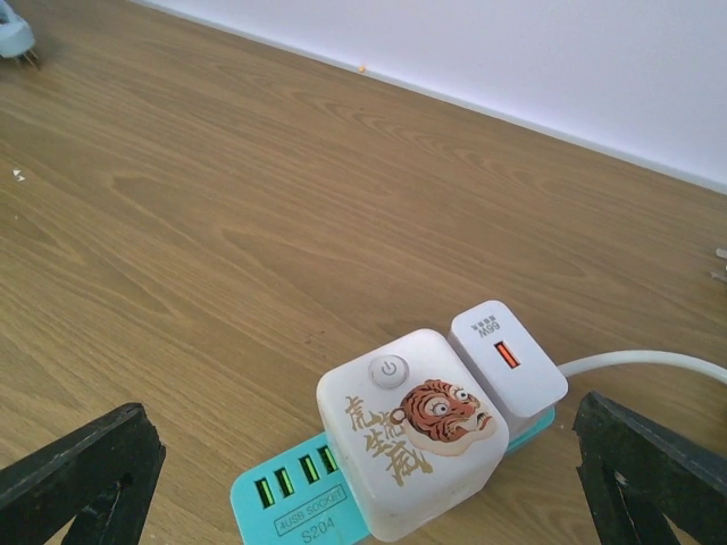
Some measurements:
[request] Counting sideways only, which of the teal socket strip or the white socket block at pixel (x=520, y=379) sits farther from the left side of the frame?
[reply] the white socket block
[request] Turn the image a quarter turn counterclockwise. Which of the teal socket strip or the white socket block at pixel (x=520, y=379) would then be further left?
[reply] the white socket block
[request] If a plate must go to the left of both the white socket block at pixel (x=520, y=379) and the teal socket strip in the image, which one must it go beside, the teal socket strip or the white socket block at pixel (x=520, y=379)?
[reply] the teal socket strip
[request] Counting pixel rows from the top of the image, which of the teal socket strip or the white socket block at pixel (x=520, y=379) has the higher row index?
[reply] the teal socket strip
